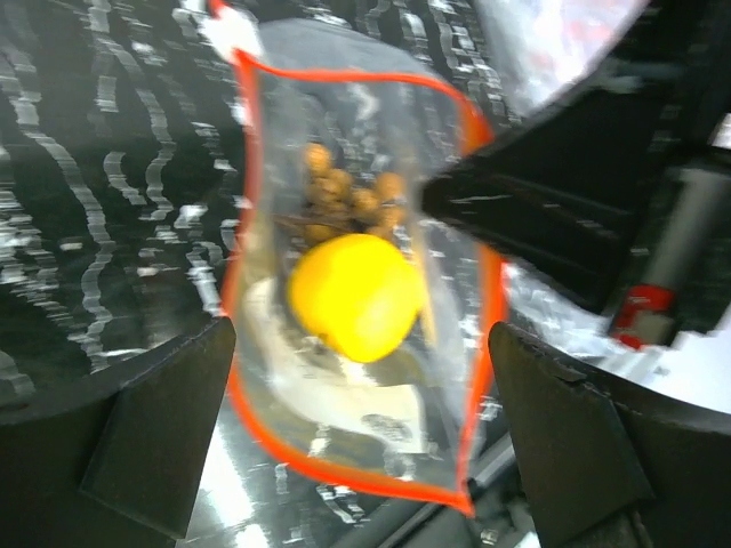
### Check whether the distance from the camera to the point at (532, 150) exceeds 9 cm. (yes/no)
Yes

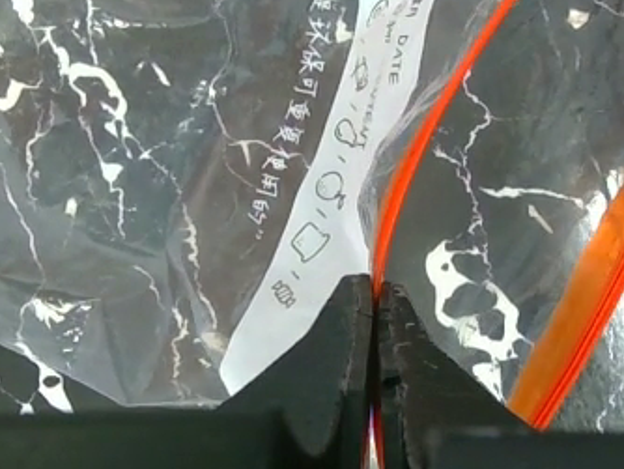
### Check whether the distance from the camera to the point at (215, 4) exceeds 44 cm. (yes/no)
No

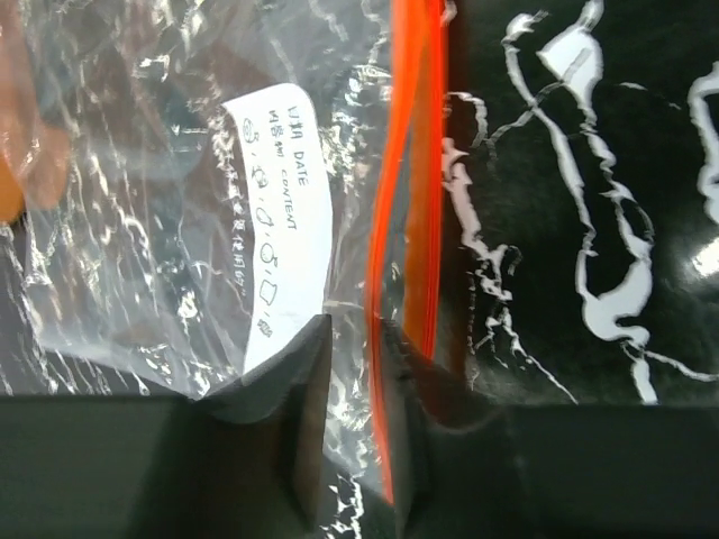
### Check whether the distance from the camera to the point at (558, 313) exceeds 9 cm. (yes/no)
Yes

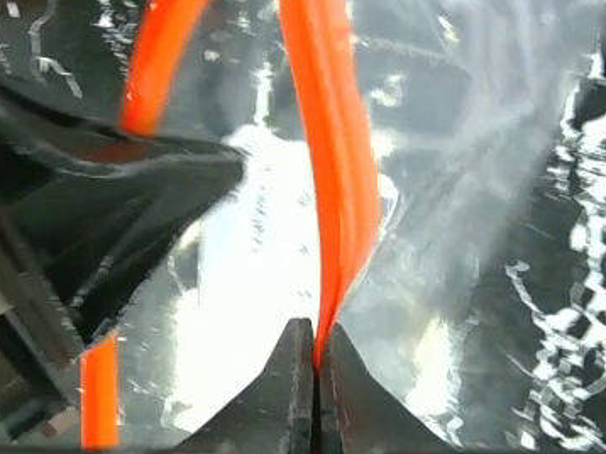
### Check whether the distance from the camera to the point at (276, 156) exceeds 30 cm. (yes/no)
Yes

